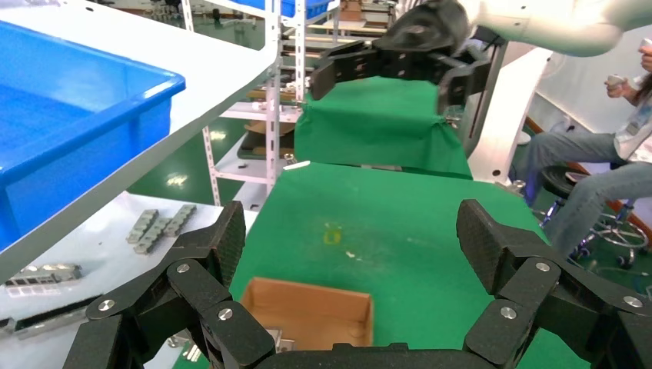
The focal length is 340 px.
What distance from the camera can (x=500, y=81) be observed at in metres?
1.659

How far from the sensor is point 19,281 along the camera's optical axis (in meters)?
0.654

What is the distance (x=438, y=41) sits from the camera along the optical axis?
1.034 ft

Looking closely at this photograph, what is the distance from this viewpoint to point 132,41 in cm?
63.0

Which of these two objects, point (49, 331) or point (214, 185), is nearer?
point (49, 331)

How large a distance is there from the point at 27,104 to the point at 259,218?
40.3cm

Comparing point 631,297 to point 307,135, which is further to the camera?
point 307,135

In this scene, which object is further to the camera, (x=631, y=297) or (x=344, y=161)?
(x=344, y=161)

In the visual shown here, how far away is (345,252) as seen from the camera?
0.618 metres

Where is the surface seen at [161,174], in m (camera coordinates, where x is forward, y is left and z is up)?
(2.343, 1.159, 0.103)

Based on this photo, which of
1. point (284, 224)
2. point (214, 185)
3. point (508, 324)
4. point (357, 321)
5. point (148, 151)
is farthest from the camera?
point (214, 185)

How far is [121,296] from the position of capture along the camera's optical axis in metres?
0.096

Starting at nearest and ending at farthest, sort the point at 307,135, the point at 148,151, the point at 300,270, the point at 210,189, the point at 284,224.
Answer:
the point at 148,151, the point at 300,270, the point at 284,224, the point at 307,135, the point at 210,189

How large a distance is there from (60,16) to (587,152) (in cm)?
221.5

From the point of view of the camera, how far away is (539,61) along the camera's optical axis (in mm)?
1557

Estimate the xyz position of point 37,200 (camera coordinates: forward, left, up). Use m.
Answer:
(0.235, 0.205, -0.008)

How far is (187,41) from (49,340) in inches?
23.79

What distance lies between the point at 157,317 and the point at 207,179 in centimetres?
235.6

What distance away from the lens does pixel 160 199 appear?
0.927 m

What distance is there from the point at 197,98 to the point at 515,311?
1.586ft

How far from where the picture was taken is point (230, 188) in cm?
219.6

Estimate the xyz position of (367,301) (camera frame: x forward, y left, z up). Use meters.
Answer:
(0.476, -0.058, -0.161)

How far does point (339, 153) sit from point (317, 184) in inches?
23.13
